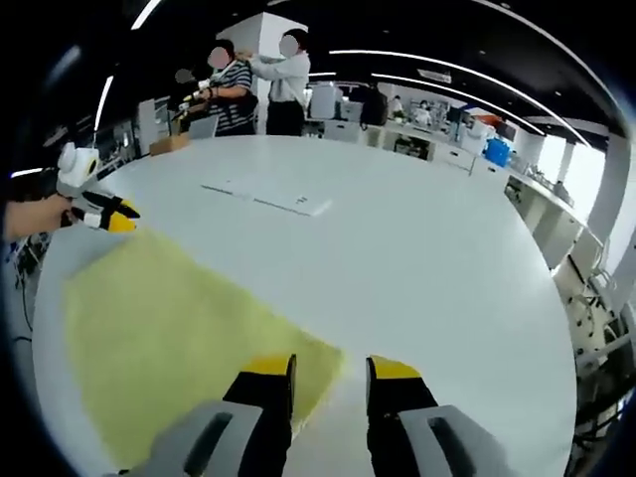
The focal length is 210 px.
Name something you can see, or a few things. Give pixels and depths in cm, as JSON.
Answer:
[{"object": "garment", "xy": [169, 339], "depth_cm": 13.3}]

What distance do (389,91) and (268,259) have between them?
584.5 centimetres

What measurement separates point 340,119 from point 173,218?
2105 millimetres

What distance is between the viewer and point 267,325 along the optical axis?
0.513ft

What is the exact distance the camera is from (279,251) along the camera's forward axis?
9.14 inches

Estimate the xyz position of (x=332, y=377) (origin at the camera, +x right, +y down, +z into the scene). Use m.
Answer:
(0.004, 0.084, 0.129)

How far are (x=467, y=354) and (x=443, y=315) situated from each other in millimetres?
46

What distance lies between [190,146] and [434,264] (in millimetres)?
1280

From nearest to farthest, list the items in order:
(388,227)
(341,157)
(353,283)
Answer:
(353,283) → (388,227) → (341,157)

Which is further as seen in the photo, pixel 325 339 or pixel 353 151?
pixel 353 151

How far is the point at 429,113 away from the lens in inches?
150.37

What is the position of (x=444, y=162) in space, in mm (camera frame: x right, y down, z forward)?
(1105, -885, 1609)

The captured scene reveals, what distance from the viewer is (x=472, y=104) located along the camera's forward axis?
321.9 centimetres

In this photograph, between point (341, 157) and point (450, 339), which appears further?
point (341, 157)

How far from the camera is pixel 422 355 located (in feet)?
0.47

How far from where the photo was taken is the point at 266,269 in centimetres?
20.9

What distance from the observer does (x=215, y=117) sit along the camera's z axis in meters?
1.05

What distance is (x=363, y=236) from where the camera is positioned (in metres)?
0.26
